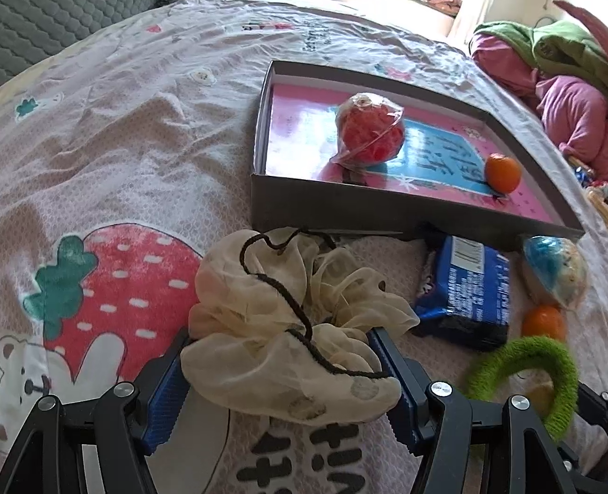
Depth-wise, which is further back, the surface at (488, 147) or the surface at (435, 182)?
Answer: surface at (488, 147)
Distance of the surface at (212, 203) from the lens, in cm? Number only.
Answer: 16.3
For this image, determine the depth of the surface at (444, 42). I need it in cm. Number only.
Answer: 74.6
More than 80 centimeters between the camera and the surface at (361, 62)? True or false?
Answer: false
